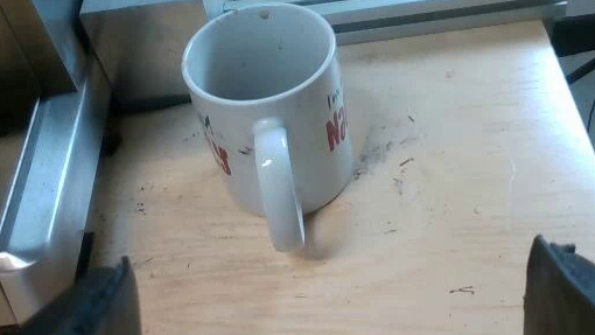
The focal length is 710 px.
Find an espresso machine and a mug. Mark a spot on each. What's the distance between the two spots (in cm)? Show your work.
Espresso machine: pixel (40, 195), depth ≈ 38.3 cm
Mug: pixel (291, 148), depth ≈ 37.3 cm
Offset in the image plane ≈ 13.7 cm
Depth offset = 38.3 − 37.3 = 1.0 cm
Straight-line distance = √(offset in the image plane² + depth offset²) = √(13.7² + 1.0²) = 13.7 cm
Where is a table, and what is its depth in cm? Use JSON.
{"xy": [466, 195], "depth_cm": 41.0}
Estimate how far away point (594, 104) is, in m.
1.47
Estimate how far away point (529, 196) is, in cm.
40.4
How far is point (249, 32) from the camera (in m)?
0.41
